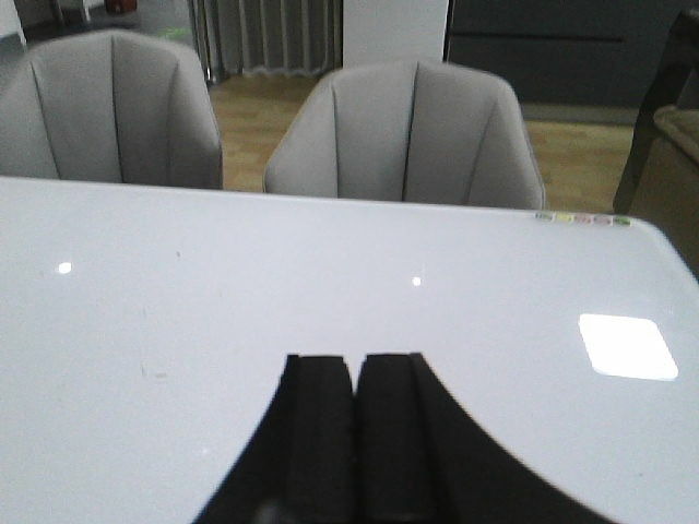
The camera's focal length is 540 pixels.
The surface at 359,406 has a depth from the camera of 101mm.
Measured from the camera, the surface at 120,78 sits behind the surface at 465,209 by 266mm.
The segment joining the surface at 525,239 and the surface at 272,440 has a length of 729mm.
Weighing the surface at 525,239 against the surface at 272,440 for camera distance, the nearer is the surface at 272,440.
